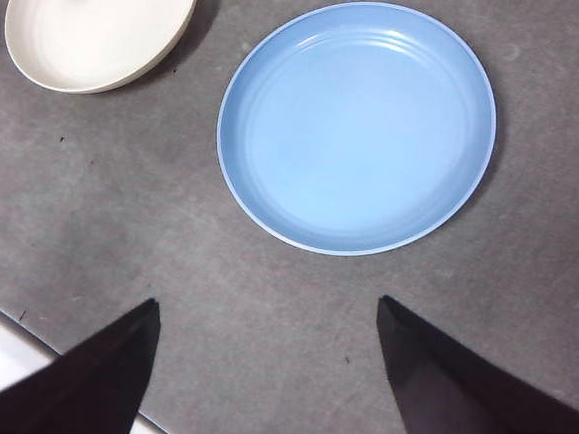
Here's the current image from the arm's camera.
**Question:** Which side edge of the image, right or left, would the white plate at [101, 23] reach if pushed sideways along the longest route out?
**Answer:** Right.

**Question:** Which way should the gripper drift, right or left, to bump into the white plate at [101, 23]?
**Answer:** Left.

